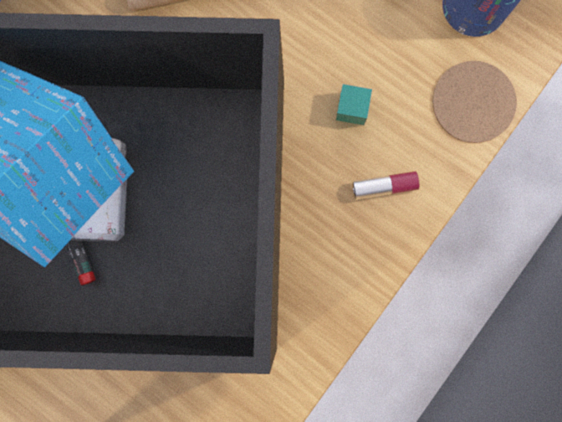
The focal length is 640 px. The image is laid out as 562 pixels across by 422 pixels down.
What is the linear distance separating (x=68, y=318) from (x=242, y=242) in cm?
20.6

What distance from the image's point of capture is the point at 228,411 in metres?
0.682

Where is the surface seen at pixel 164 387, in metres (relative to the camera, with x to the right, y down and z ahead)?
(-0.125, 0.189, 0.686)

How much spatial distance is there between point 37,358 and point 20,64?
304 millimetres

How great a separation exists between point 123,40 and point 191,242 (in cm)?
22.9

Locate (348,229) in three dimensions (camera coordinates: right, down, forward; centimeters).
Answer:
(7.4, 2.0, 69.8)

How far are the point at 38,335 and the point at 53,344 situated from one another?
0.088 m

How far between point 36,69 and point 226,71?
19.8cm

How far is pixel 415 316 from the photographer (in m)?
1.548

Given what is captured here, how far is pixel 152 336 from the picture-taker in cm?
67.0

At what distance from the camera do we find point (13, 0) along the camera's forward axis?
2.412ft

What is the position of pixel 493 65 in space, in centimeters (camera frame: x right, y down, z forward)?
(23.8, -16.3, 70.7)

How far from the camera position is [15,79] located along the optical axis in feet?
1.864

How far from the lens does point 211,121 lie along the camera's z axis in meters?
0.711

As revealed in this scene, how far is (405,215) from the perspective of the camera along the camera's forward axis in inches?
27.46

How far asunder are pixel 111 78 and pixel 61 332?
10.93 inches

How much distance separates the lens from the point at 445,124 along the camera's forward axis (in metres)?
0.702

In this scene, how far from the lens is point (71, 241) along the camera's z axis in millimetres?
686
